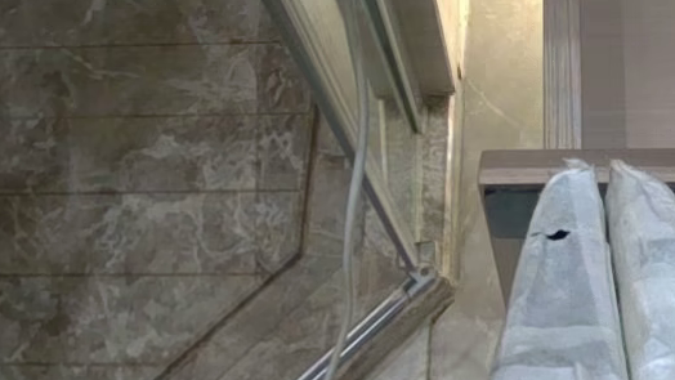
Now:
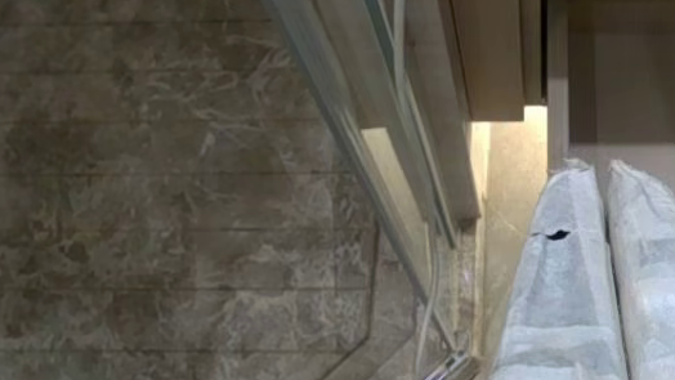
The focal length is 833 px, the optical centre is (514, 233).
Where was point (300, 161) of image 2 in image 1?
[216, 29]
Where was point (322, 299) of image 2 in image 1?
[238, 205]
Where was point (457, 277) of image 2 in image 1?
[422, 171]
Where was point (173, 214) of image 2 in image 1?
[43, 97]
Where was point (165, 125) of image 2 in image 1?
out of view
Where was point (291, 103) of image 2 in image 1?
out of view
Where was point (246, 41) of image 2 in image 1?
out of view
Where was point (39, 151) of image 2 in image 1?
out of view
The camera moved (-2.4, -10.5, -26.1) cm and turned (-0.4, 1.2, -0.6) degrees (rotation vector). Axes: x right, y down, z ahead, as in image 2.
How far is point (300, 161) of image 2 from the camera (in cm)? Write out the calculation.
Match in image 1: (216, 29)
Lens distortion: small
Without the rotation = (216, 29) rotated by (0.4, -1.2, 0.6) degrees = (198, 18)
Parallax in y = 18 − 161 = -143 px
Pixels from centre = 18 − 233 = -215 px
Depth = (focal length × move down − pixels from centre × move ahead) / parallax = (833 × (-10.5) − (-215) × (-26.1)) / (-143) = (-8746.5 − 5611.5) / (-143) = -14358 / (-143) = 100.4 cm
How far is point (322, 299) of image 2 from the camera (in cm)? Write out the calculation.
Match in image 1: (238, 205)
Lens distortion: small
Without the rotation = (238, 205) rotated by (0.4, -1.2, 0.6) degrees = (219, 196)
Parallax in x = 219 − 322 = -103 px
Pixels from centre = 219 − 514 = -295 px
Depth = (focal length × move right − pixels from centre × move ahead) / parallax = (833 × (-2.4) − (-295) × (-26.1)) / (-103) = (-1999.2 − 7699.5) / (-103) = -9698.7 / (-103) = 94.2 cm
